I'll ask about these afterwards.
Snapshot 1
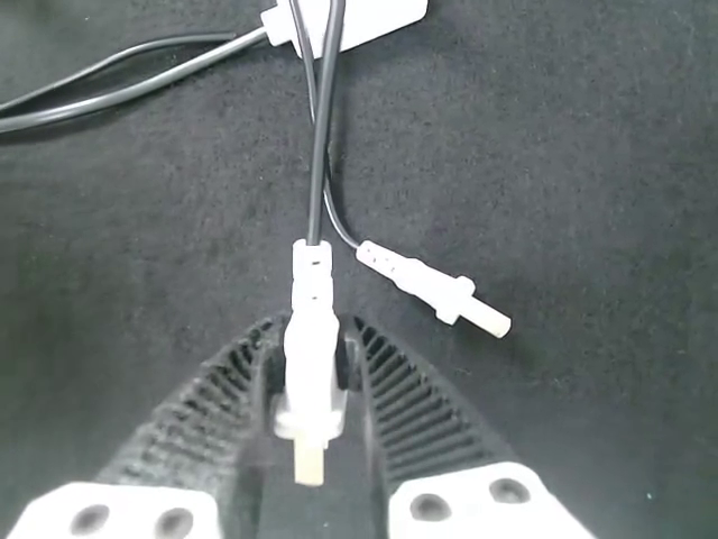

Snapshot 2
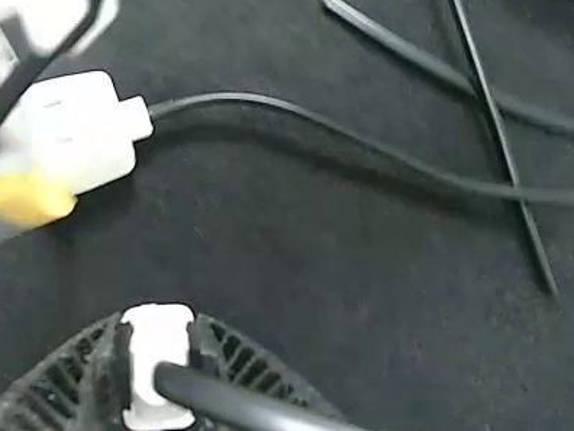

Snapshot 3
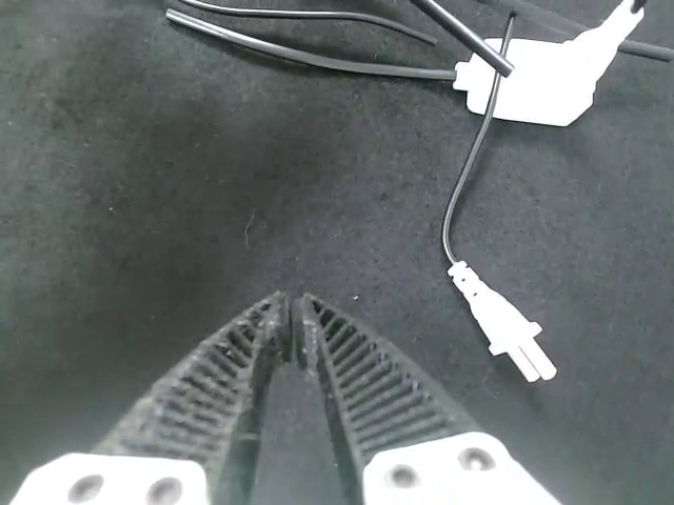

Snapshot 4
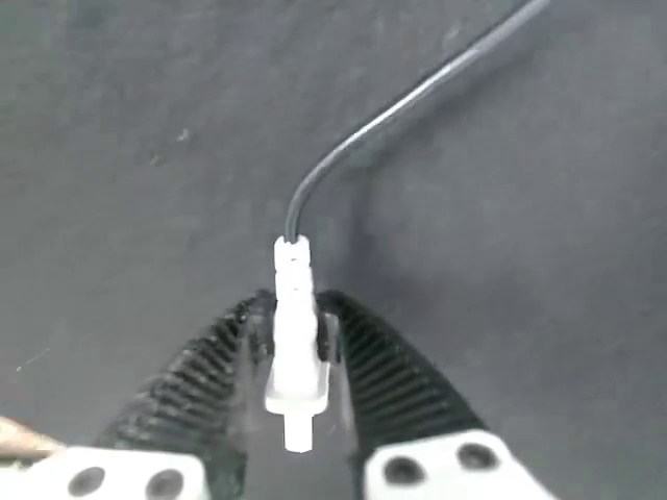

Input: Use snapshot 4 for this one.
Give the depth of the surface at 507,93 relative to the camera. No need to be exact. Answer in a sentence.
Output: The image puts the surface at 507,93 at a depth of 11 centimetres.
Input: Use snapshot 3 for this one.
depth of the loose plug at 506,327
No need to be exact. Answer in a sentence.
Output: Measured from the camera, the loose plug at 506,327 is 18 centimetres away.
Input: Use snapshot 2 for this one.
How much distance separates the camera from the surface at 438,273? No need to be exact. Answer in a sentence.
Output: The camera is separated from the surface at 438,273 by 21 centimetres.
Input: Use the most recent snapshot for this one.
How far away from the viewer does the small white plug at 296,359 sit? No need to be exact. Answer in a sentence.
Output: Relative to the camera, the small white plug at 296,359 sits at a depth of 12 centimetres.
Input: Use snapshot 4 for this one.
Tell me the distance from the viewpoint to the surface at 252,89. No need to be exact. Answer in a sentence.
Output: Seen from the camera, the surface at 252,89 lies at a depth of 11 centimetres.
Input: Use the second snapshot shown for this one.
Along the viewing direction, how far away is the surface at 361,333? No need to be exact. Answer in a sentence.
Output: From the lens, the surface at 361,333 is about 20 centimetres away.
